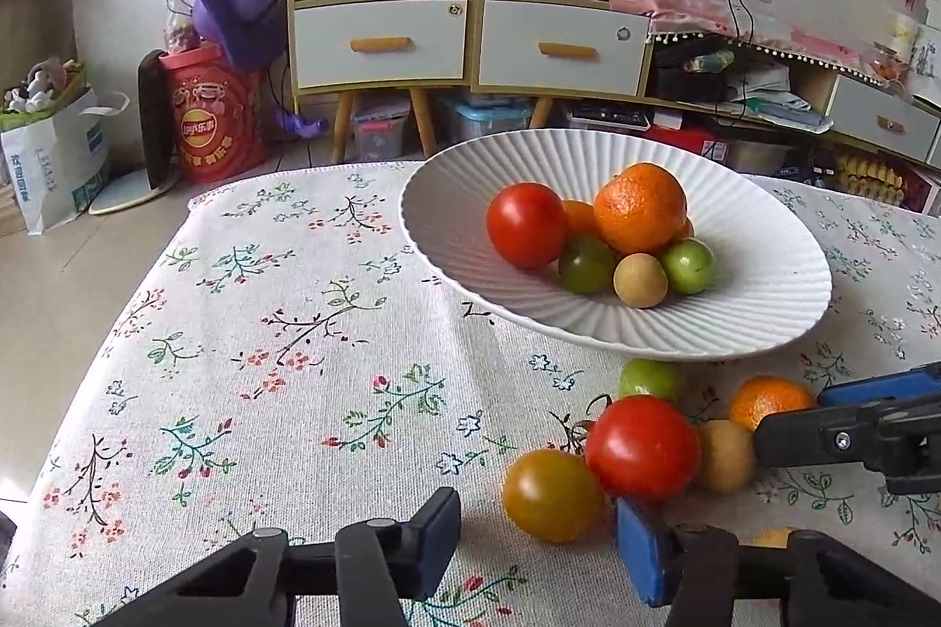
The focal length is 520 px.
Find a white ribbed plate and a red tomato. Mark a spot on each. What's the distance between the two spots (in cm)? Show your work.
White ribbed plate: pixel (768, 298), depth ≈ 21.7 cm
Red tomato: pixel (526, 222), depth ≈ 20.6 cm
Difference in the image plane ≈ 11.2 cm
Depth difference = 21.7 - 20.6 = 1.1 cm
Distance = √(difference in the image plane² + depth difference²) = √(11.2² + 1.1²) = 11.3 cm
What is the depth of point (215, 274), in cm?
24.0
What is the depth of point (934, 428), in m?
0.09
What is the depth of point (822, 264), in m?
0.22
